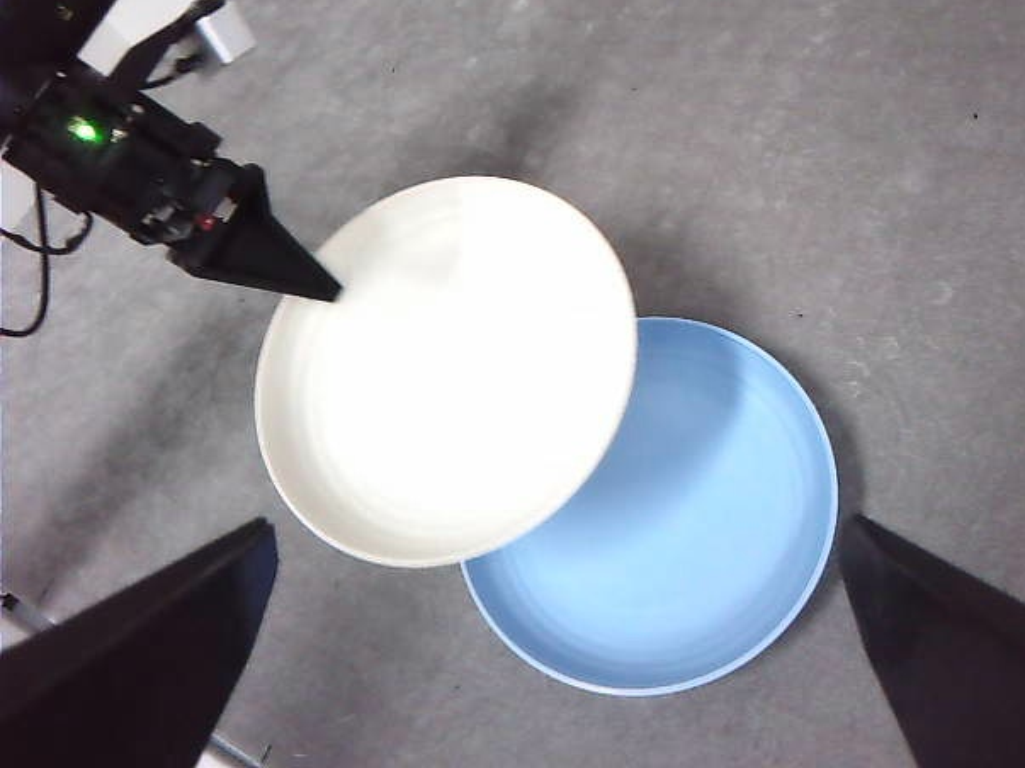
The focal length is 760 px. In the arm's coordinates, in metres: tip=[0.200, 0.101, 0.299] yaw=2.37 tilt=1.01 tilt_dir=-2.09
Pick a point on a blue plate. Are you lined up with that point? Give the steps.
Blue plate: pixel (679, 530)
Where the gripper would land if it went straight down: (784, 753)
Offset right in the image ≈ -0.035 m
Offset up in the image ≈ 0.104 m
Image right, in the arm's axes = (cos(yaw), sin(yaw)) = (cos(2.37), sin(2.37)) = (-0.717, 0.697)
Image up, in the arm's axes = (-sin(yaw), cos(yaw)) = (-0.697, -0.717)
Move = offset right × image right + offset up × image up = -0.035 × (-0.717, 0.697) + 0.104 × (-0.697, -0.717) = (-0.047, -0.099) m
Target = tip + move = (0.200, 0.101) + (-0.047, -0.099) = (0.153, 0.002) m
Length of the move = √((-0.047)² + (-0.099)²) = 0.110 m
Lined up (within 0.02 m)? 0.110 ≥ 0.02, so no
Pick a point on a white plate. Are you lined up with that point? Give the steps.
White plate: pixel (447, 371)
Where the gripper would land if it went straight down: (784, 753)
Offset right in the image ≈ -0.134 m
Offset up in the image ≈ 0.175 m
Image right, in the arm's axes = (cos(yaw), sin(yaw)) = (cos(2.37), sin(2.37)) = (-0.717, 0.697)
Image up, in the arm's axes = (-sin(yaw), cos(yaw)) = (-0.697, -0.717)
Move = offset right × image right + offset up × image up = -0.134 × (-0.717, 0.697) + 0.175 × (-0.697, -0.717) = (-0.026, -0.219) m
Target = tip + move = (0.200, 0.101) + (-0.026, -0.219) = (0.174, -0.118) m
Length of the move = √((-0.026)² + (-0.219)²) = 0.221 m
Lined up (within 0.02 m)? 0.221 ≥ 0.02, so no
